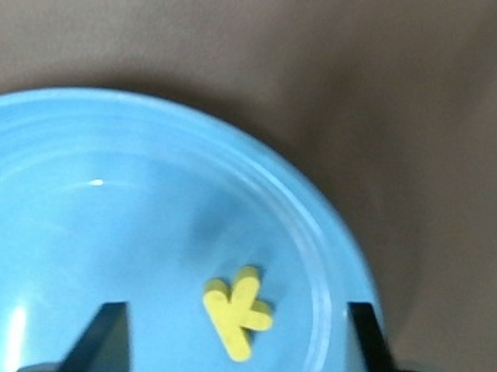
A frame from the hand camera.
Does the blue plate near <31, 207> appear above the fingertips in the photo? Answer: Yes.
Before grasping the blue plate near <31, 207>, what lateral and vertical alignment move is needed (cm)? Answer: Go 7.4 cm left and 2.7 cm up.
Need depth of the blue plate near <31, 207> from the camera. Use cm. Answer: 19.6 cm, roughly.
